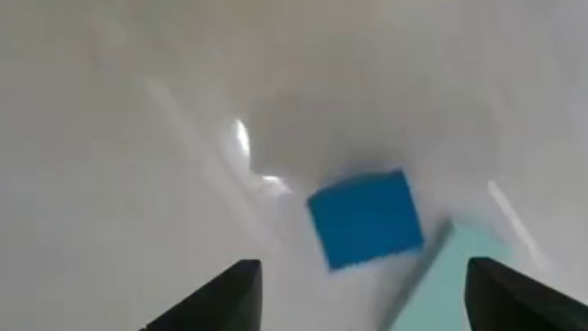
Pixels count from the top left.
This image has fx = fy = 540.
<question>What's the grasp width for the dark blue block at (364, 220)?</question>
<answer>39 mm.</answer>
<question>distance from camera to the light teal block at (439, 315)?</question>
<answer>221 mm.</answer>
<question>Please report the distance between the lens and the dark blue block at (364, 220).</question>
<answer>207 mm.</answer>
